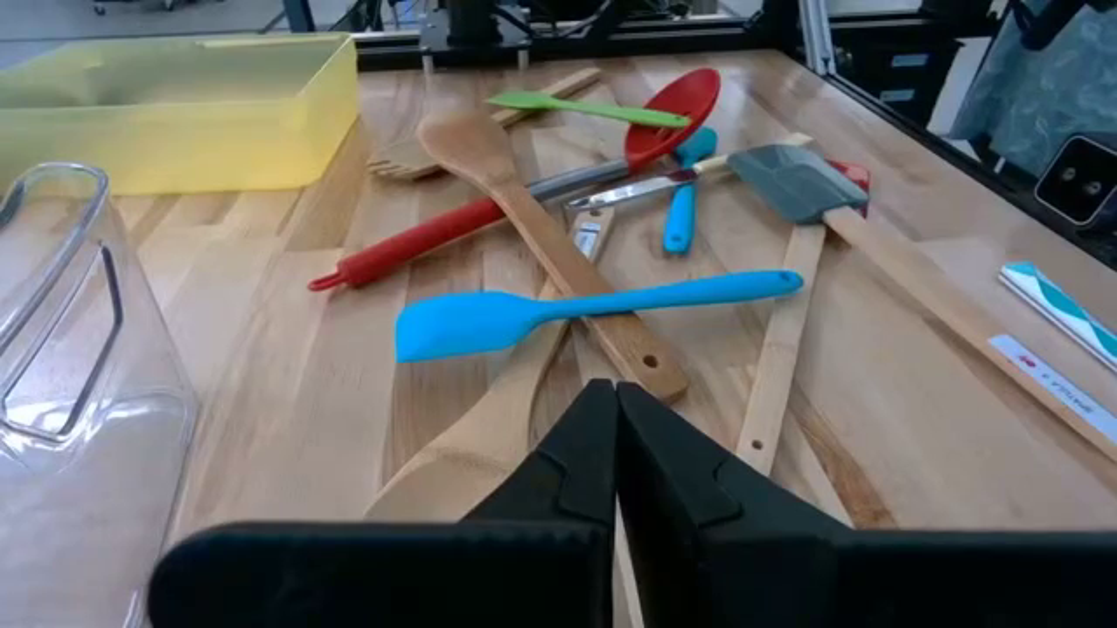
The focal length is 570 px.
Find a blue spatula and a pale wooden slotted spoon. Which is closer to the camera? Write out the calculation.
Blue spatula: pixel (463, 323), depth ≈ 26.1 cm
Pale wooden slotted spoon: pixel (402, 159), depth ≈ 44.0 cm
Depths: 26.1 < 44.0
Closer: blue spatula
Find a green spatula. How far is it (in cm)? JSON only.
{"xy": [513, 98], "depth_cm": 52.7}
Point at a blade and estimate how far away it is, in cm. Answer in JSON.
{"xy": [641, 189], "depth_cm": 39.0}
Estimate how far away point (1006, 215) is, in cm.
36.8
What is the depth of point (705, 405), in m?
0.251
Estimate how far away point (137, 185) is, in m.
0.419
